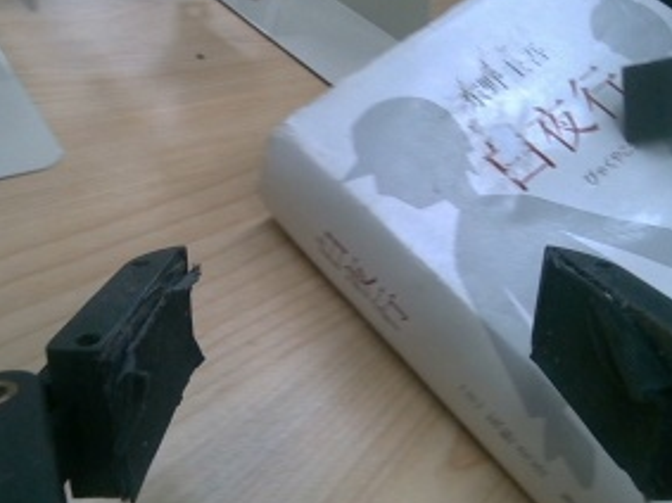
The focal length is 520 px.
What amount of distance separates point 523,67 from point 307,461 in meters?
0.14

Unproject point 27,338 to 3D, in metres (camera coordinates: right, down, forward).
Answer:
(-0.089, 0.025, 0.143)

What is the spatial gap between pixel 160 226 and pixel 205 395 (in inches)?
2.68

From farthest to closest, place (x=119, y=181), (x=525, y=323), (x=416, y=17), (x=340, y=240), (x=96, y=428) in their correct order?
(x=416, y=17)
(x=119, y=181)
(x=340, y=240)
(x=525, y=323)
(x=96, y=428)

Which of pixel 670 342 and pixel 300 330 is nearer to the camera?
pixel 670 342

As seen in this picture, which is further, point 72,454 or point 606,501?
point 606,501

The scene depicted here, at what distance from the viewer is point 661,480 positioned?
2.87 inches

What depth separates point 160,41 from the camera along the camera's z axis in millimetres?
267

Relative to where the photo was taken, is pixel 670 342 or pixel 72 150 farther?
pixel 72 150

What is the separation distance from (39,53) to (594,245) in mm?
244

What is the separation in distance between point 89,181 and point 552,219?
16.0 cm

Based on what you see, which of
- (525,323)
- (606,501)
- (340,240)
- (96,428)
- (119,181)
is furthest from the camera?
(119,181)

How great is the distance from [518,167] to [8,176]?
0.577 feet

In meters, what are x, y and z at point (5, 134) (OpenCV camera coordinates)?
(-0.127, -0.045, 0.191)

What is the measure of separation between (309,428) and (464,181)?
88mm

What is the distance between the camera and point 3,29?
0.24 meters

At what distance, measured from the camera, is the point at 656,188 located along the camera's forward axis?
15.9cm

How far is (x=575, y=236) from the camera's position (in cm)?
14.7

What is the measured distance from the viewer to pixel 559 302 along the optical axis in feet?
0.32

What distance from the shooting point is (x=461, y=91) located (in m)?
0.17

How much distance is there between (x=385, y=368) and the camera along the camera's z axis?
6.71 inches

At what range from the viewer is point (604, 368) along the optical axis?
8.4cm

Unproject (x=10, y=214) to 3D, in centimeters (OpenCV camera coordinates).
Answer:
(-11.1, -1.3, 16.9)
